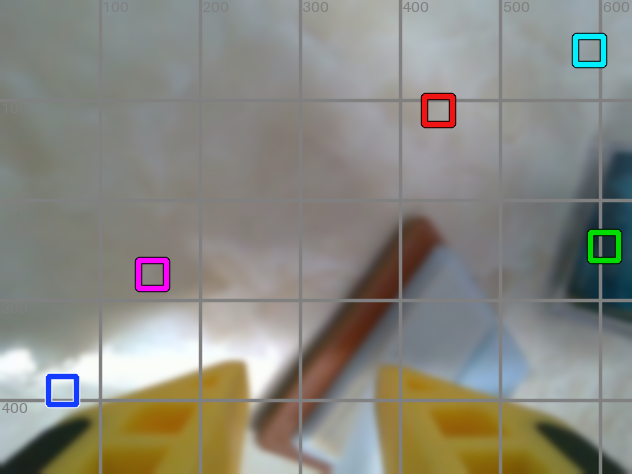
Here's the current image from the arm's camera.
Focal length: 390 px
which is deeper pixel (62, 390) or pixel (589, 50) Pixel (589, 50)
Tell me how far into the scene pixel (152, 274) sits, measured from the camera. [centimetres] 10.5 centimetres
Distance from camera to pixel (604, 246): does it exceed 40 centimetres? Nope
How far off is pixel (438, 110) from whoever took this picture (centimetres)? 14.7 centimetres
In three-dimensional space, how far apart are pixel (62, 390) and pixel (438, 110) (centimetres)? 15.2 centimetres
